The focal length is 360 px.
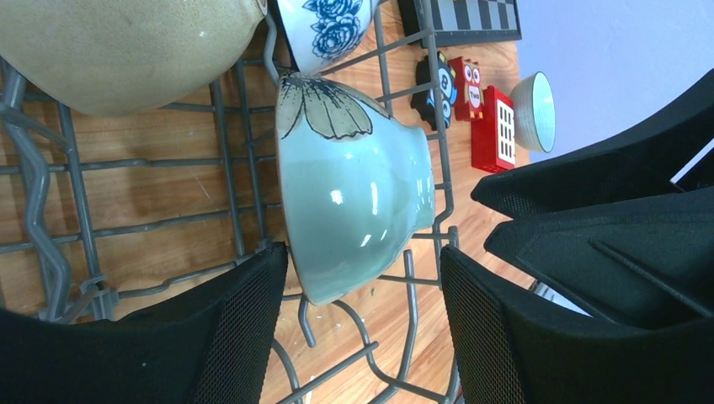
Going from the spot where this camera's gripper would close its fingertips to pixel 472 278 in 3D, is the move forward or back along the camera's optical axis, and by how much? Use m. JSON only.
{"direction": "back", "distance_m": 0.046}

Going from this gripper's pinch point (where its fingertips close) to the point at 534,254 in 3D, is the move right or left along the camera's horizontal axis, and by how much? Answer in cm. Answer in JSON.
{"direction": "right", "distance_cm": 6.4}

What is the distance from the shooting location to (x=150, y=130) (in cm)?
17.7

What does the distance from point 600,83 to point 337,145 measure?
0.619 metres

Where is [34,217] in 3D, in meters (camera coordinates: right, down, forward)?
(-0.089, 0.003, 0.097)

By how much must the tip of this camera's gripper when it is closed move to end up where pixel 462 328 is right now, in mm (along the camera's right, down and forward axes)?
(31, 19, -39)

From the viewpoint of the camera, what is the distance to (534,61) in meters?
0.634

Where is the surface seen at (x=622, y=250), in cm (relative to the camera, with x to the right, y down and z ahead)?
(9.2, 1.6, 12.7)

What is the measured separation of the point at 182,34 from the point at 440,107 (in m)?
0.139

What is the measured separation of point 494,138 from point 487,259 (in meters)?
0.158

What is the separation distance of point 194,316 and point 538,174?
0.154 meters

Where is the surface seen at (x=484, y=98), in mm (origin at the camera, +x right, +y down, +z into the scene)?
(150, -132, 448)

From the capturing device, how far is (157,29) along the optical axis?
0.101m

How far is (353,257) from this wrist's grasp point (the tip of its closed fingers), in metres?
0.005

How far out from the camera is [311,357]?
0.249m

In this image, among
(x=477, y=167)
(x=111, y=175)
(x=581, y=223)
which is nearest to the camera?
(x=581, y=223)

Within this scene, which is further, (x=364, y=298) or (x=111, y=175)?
(x=364, y=298)

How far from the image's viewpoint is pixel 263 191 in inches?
8.80

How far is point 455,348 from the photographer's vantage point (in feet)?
0.391

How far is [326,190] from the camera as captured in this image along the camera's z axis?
0.138 metres

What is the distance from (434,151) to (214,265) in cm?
26.2

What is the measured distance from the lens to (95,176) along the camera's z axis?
159 mm

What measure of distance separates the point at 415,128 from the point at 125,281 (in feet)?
0.505

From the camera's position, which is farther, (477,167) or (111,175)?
(477,167)

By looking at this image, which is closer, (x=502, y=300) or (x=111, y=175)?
(x=502, y=300)

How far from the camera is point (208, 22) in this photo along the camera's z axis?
11.2 cm

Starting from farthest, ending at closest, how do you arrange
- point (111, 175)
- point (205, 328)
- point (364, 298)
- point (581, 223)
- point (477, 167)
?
point (477, 167), point (364, 298), point (111, 175), point (581, 223), point (205, 328)
